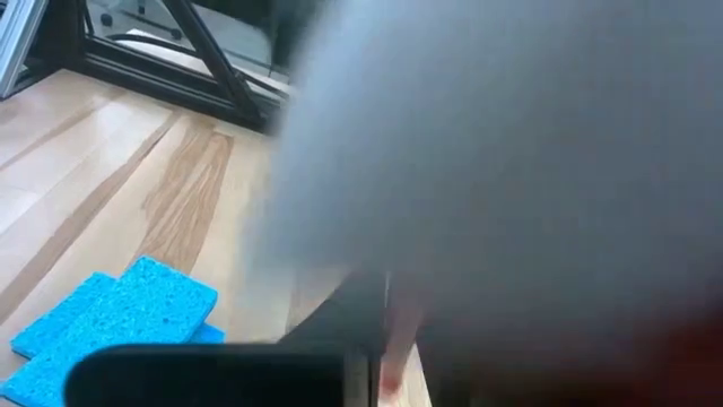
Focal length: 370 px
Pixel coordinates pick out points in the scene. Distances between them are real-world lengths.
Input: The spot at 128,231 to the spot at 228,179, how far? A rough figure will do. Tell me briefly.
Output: roughly 5 inches
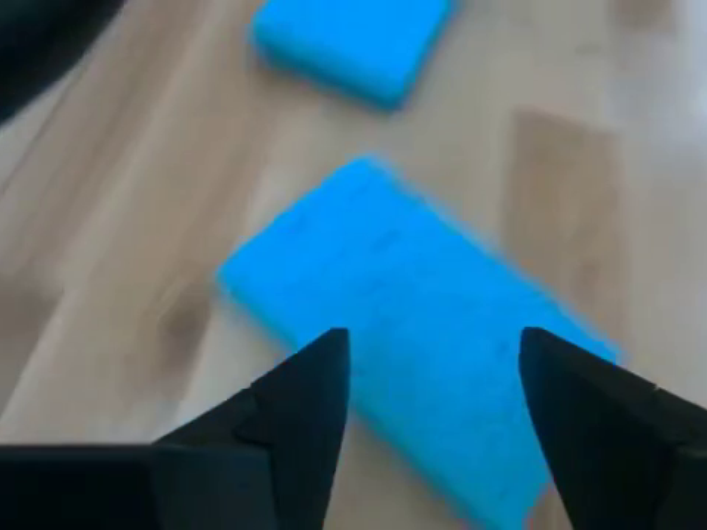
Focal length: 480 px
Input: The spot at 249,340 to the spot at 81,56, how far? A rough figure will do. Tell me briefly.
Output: roughly 5 inches
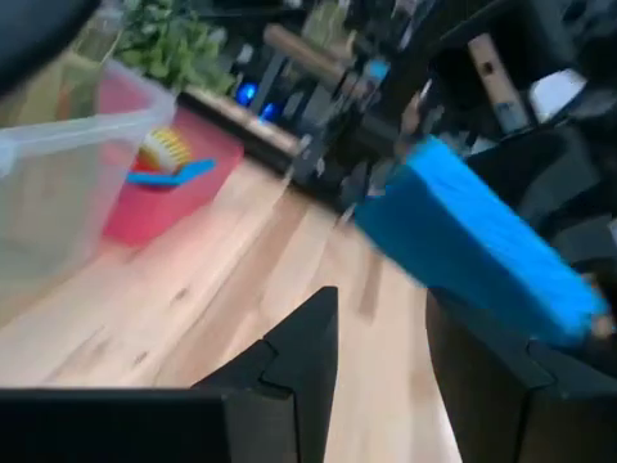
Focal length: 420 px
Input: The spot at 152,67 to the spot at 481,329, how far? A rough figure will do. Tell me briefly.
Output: roughly 20 inches
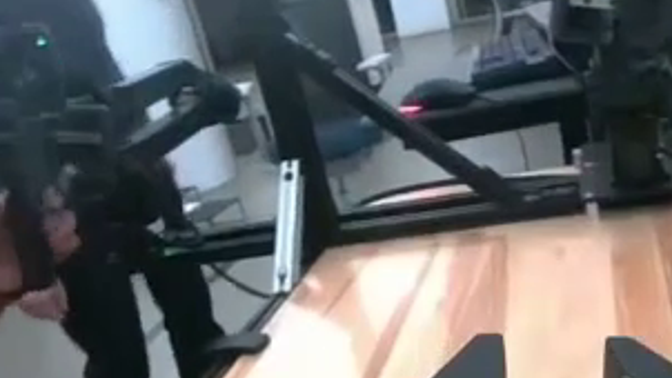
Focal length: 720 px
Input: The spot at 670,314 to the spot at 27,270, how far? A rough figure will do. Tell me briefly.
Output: roughly 19 inches
